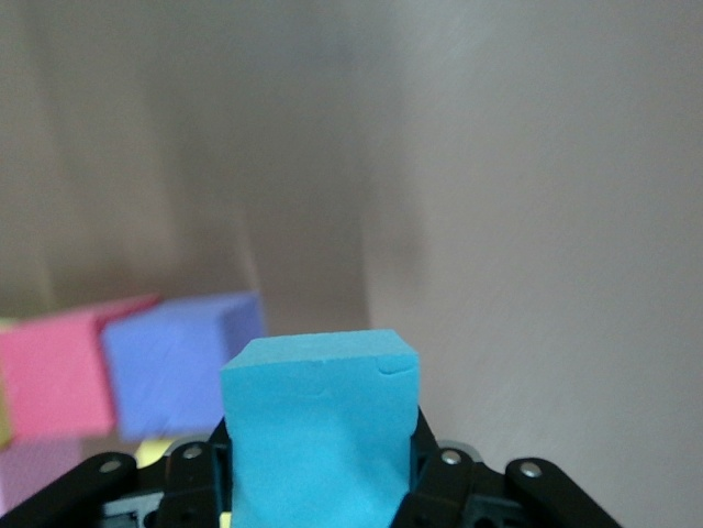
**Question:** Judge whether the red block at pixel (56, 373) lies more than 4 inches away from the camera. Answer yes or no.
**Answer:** Yes.

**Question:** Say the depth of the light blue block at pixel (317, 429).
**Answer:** 0.121 metres.

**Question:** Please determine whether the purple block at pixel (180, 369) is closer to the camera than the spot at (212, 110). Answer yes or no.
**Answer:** Yes.

